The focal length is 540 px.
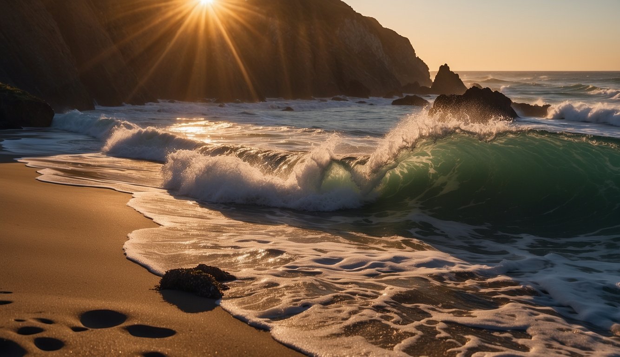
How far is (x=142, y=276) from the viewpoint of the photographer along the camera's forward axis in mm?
4750

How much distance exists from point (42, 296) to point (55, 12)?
1420 inches

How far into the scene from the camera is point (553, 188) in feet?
33.6

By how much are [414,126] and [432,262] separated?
6.25 m

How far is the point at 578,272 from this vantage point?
591cm

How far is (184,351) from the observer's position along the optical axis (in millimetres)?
3289

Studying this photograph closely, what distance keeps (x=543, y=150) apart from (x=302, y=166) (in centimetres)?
532

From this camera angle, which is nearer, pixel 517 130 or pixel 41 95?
pixel 517 130

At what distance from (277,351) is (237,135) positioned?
58.2 ft

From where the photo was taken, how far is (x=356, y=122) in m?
29.7

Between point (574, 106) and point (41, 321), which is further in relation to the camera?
point (574, 106)

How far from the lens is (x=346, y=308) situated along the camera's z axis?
4301 millimetres

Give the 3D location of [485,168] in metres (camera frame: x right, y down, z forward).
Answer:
(3.62, -0.22, 11.20)

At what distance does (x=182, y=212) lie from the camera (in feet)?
26.7

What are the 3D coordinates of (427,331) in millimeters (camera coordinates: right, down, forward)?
(862, 1121, 3986)

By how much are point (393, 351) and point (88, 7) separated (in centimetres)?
3935

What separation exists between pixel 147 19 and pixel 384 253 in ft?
153

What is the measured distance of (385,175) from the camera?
35.5ft

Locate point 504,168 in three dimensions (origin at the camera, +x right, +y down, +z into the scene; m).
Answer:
(3.98, -0.20, 11.11)

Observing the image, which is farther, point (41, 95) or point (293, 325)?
point (41, 95)

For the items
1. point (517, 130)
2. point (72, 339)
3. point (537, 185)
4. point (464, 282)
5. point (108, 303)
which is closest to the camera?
point (72, 339)

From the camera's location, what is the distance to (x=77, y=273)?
14.9 feet

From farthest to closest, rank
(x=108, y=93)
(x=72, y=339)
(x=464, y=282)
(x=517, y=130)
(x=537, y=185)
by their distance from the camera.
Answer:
(x=108, y=93), (x=517, y=130), (x=537, y=185), (x=464, y=282), (x=72, y=339)
